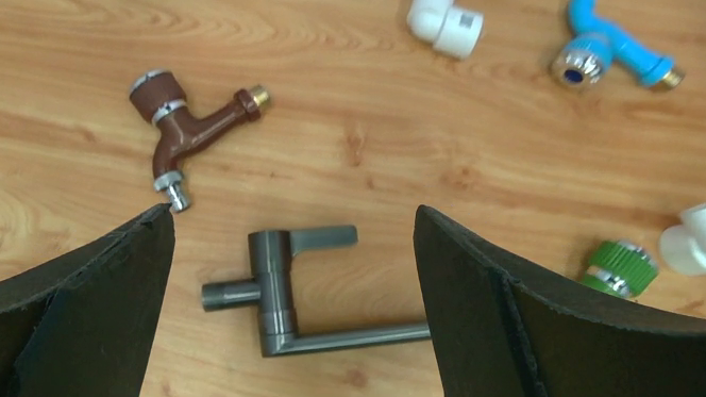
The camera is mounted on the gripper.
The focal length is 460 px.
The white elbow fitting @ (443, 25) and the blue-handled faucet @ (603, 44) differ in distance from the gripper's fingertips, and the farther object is the blue-handled faucet.
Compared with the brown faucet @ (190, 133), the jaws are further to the right in the image.
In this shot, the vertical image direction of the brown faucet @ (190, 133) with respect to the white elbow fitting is down.
